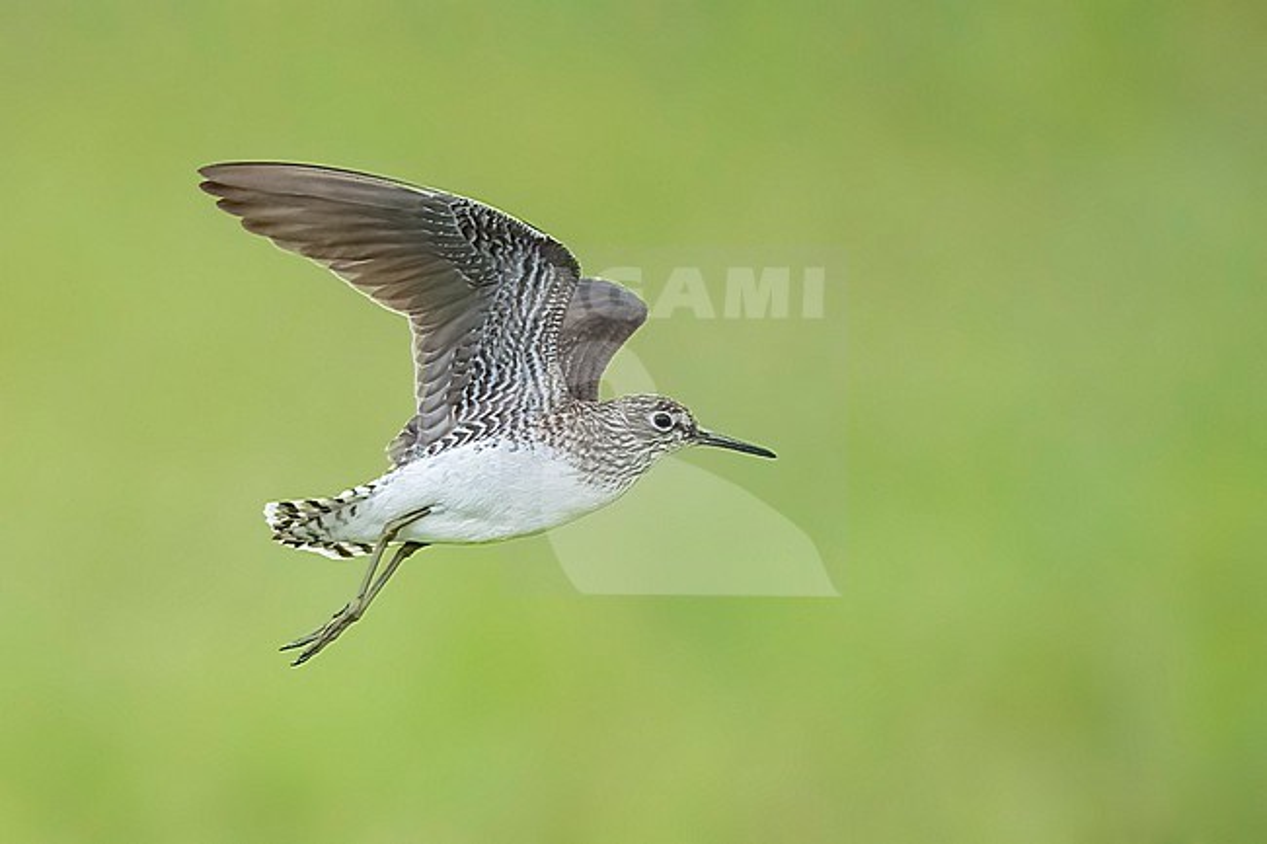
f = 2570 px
### Is the solitary sandpiper set back farther from the camera than pixel <895, 494>?
a: No
b: Yes
a

### how far away is pixel <843, 414> from the camera in this shot
a: 2.4 m
b: 1.3 m
b

### Find the depth of pixel <679, 59>.
a: 1.3 m
b: 2.1 m
a

### depth from camera for pixel <369, 38>
a: 6.0 m
b: 13.0 m
c: 1.3 m
d: 2.8 m
c

